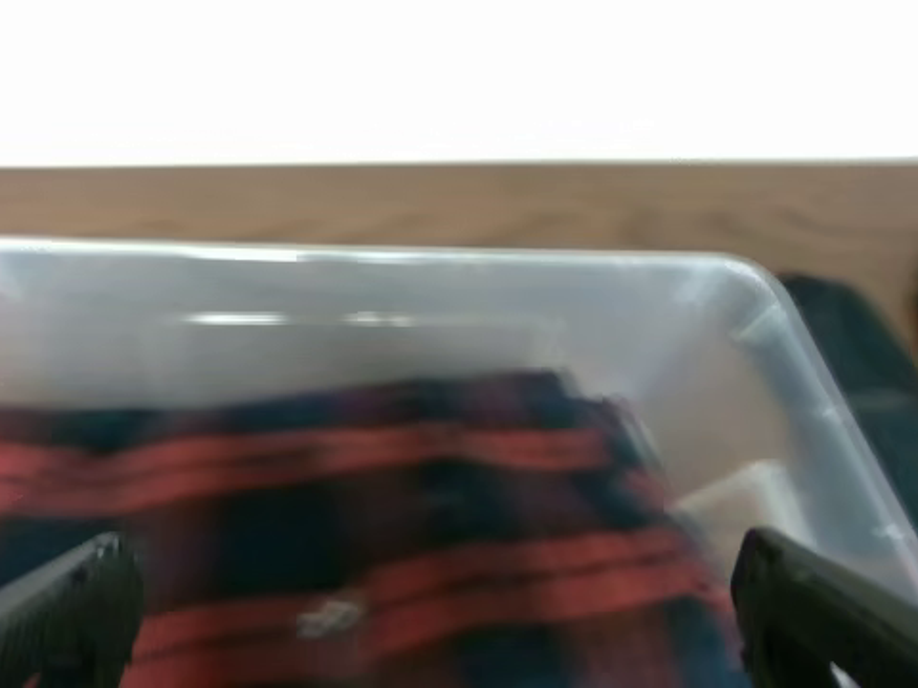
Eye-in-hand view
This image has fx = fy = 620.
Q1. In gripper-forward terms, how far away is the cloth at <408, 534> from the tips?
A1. About 93 mm.

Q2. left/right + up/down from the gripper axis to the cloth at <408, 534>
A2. 4 mm to the left, 80 mm down.

